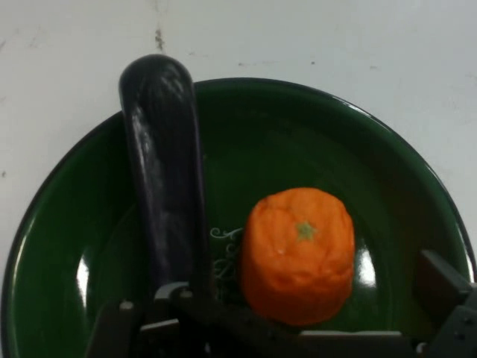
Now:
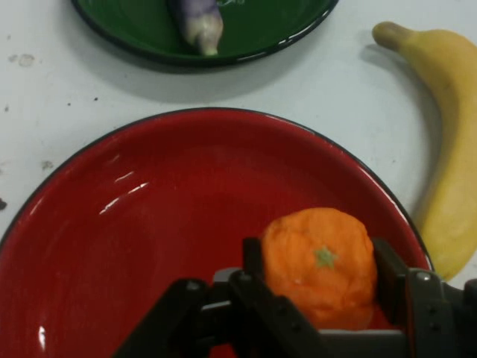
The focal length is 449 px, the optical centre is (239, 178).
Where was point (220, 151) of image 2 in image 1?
out of view
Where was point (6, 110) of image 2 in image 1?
out of view
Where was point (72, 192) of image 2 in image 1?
out of view
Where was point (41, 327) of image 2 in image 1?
out of view
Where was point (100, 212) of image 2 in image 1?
out of view
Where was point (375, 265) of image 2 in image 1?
moved
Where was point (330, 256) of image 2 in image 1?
moved
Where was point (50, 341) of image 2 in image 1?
out of view
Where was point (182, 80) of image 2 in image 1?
out of view
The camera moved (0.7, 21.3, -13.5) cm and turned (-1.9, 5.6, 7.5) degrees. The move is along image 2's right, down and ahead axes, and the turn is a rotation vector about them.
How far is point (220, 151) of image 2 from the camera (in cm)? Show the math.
In image 1: out of view, so can't triangulate
Depth: about 29.2 cm
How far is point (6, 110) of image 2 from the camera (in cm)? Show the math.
In image 1: out of view, so can't triangulate
Depth: about 32.8 cm
